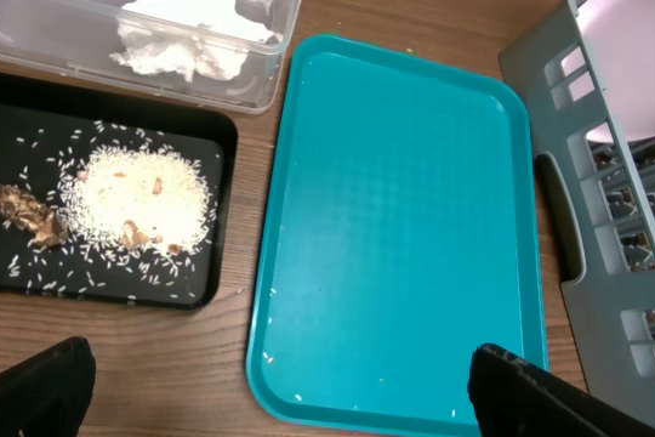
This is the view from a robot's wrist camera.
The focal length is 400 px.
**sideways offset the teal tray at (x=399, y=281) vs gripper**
Right 4.6 inches

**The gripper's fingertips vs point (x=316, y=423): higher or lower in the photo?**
Higher

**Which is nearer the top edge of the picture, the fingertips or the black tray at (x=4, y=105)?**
The black tray at (x=4, y=105)

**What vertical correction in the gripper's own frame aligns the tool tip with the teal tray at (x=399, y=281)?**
Down 6.3 inches

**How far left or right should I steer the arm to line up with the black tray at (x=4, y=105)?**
Left 10.3 inches

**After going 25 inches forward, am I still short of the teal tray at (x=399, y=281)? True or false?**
False

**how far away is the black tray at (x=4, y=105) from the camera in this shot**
14.4 inches

